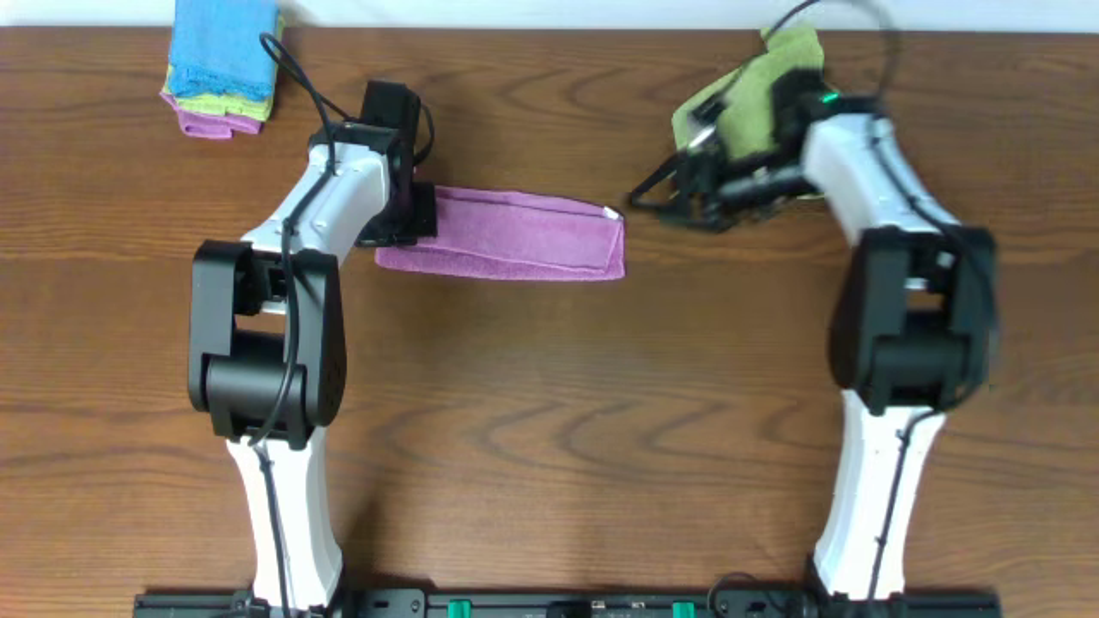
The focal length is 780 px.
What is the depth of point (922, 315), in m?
0.587
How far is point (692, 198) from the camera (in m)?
0.802
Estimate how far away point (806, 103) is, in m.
0.720
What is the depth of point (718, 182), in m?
0.801
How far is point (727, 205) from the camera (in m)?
0.820
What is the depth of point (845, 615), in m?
0.675
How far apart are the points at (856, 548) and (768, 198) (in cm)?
35.5
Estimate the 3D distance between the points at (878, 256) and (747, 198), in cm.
28.2
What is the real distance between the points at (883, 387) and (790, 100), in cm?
35.5
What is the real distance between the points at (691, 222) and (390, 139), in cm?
37.7
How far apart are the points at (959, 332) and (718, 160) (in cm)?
33.1
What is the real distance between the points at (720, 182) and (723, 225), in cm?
7.8
